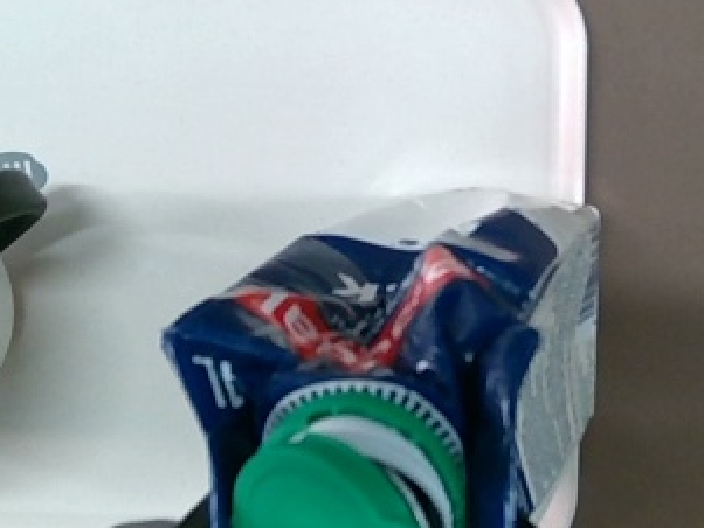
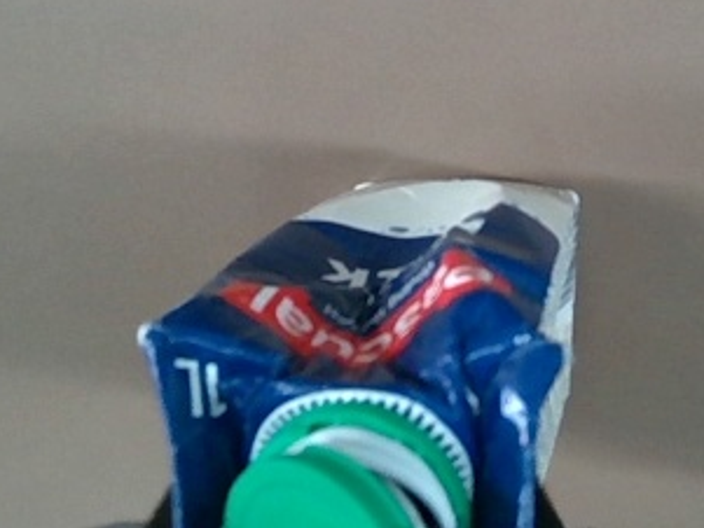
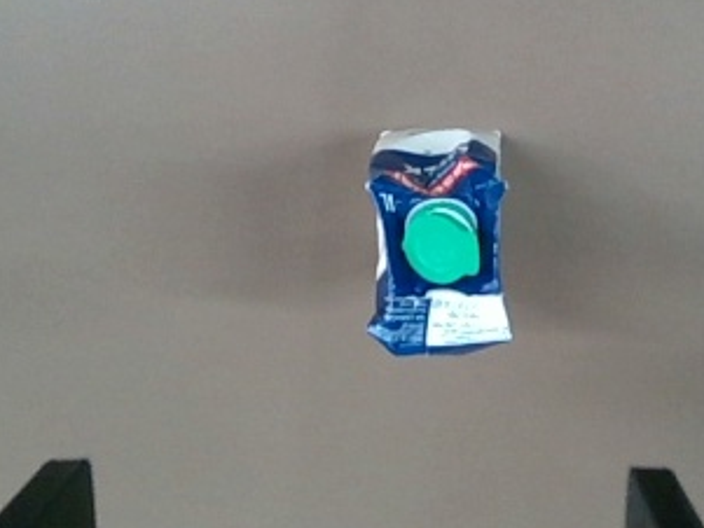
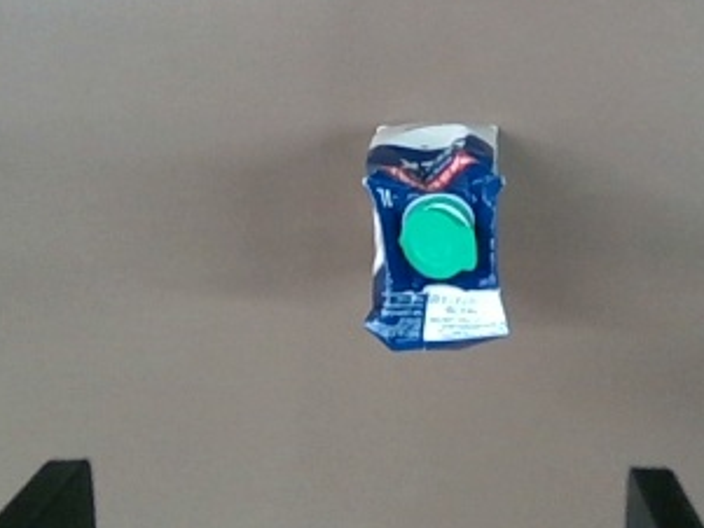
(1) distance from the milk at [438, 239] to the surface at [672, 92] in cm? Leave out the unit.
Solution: 23.1
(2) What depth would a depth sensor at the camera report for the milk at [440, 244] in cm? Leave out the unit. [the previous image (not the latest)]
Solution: 38.9
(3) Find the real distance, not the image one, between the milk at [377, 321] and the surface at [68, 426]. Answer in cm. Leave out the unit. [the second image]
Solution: 25.8
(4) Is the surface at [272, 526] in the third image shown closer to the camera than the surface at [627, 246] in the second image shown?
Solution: no
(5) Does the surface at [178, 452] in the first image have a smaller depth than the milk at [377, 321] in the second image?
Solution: no
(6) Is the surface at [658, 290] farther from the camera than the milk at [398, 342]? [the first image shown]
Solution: yes
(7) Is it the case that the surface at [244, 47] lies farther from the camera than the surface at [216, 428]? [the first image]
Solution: yes
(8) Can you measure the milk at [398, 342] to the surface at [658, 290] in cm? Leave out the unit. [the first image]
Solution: 21.3
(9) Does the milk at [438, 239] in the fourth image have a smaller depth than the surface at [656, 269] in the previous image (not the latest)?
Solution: yes
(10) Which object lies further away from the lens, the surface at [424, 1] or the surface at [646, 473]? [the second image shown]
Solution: surface at [646, 473]
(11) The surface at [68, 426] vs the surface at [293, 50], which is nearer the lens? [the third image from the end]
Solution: surface at [293, 50]
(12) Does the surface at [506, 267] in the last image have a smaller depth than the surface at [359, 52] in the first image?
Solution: no
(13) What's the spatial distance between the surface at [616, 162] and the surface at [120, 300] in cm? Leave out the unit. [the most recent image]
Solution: 33.1
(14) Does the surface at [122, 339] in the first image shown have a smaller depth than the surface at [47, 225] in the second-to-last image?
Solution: yes
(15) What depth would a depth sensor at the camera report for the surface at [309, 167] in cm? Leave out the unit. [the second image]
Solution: 30.3
